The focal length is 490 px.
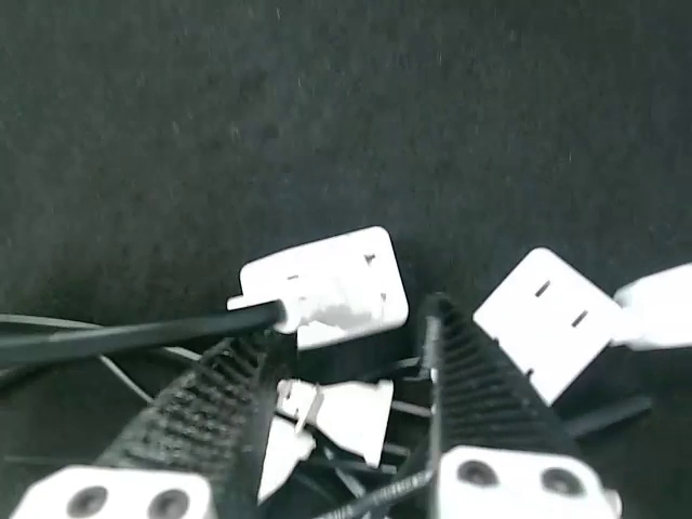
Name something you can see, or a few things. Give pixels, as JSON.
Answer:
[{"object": "black cable", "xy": [120, 336]}]

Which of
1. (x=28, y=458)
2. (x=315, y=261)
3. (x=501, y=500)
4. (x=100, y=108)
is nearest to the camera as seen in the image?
(x=501, y=500)

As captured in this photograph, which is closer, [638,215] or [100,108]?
[638,215]

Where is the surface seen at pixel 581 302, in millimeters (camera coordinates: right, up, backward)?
(67, -14, -137)

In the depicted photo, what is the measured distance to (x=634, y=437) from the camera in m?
0.147

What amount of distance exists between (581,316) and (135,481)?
11.7cm

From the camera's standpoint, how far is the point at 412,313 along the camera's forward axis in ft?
0.532

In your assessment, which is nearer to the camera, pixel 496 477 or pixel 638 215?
pixel 496 477

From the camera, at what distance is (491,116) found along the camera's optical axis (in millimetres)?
172

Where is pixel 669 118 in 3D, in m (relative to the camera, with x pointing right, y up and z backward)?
(0.110, 0.045, -0.164)

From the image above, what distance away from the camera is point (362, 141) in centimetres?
17.6

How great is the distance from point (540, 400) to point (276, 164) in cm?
12.0

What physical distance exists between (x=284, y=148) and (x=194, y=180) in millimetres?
35

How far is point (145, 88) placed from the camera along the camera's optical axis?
19.2 centimetres

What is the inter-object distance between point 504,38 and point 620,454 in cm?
14.2

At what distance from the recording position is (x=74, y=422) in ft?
0.552

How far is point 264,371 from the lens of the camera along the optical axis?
106mm

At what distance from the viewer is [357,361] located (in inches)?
6.35
